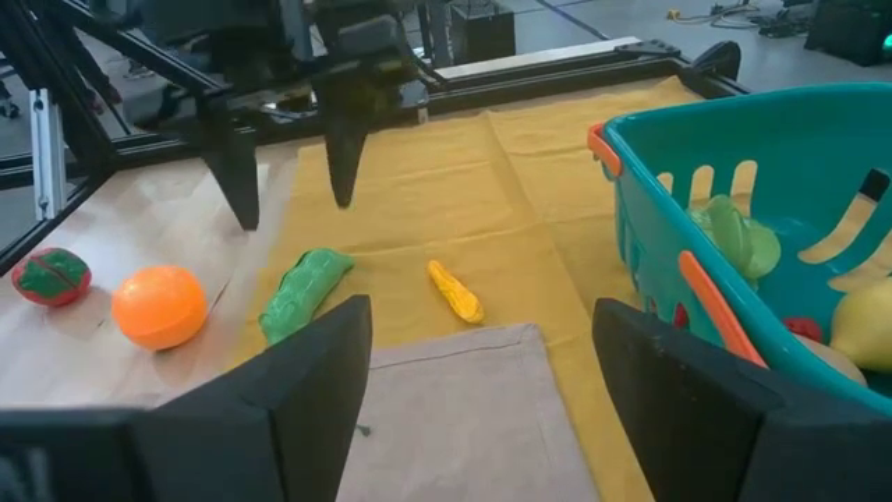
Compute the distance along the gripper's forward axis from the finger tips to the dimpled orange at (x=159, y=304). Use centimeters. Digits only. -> 15.7
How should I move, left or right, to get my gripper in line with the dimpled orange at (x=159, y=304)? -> left
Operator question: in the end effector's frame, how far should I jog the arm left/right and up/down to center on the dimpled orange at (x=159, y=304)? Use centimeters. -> 19.0 left; 7.8 down
